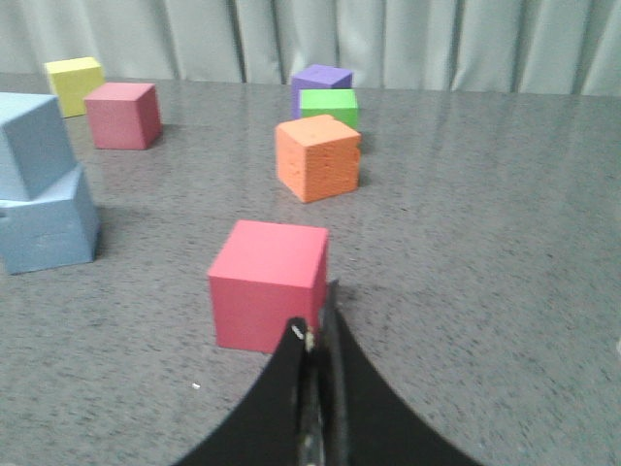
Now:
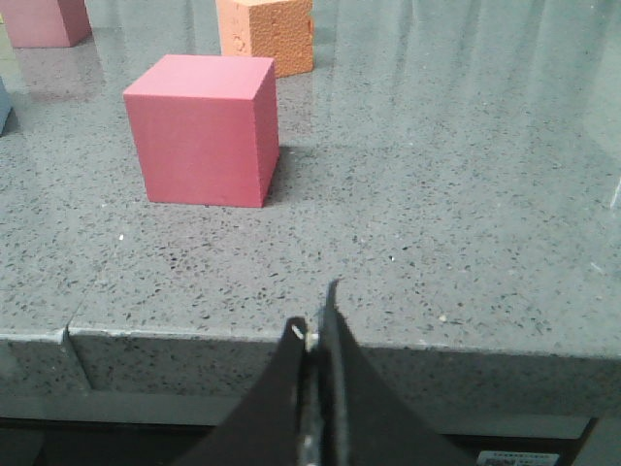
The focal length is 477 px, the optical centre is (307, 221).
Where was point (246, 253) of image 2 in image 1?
hidden
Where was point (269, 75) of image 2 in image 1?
[322, 252]
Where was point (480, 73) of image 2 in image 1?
[509, 201]
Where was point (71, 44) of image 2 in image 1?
[145, 147]
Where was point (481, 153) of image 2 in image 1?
[504, 306]
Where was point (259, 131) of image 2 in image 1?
[312, 303]
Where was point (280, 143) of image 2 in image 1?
[326, 281]
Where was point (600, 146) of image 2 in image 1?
[613, 303]
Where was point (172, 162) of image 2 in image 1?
[239, 321]
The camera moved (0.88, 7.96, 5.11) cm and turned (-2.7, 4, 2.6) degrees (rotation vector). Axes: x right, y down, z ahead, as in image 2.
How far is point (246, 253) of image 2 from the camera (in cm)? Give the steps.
Match in image 1: hidden, so can't triangulate
Depth ≈ 22.0 cm
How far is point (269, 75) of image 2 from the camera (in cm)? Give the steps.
Match in image 1: (322, 252)
Lens distortion: small
Without the rotation = (322, 252) rotated by (2.7, -4, -2.6) degrees = (290, 230)
Disparity in y = 230 - 75 = 155 px
Pixels from centre = 230 - 221 = 9 px
Depth = (focal length · move down - pixels from centre · move ahead) / disparity = (477 · 7.96 - 9 · 5.11) / 155 = (3796.92 - 45.99) / 155 = 3750.93 / 155 = 24.2 cm
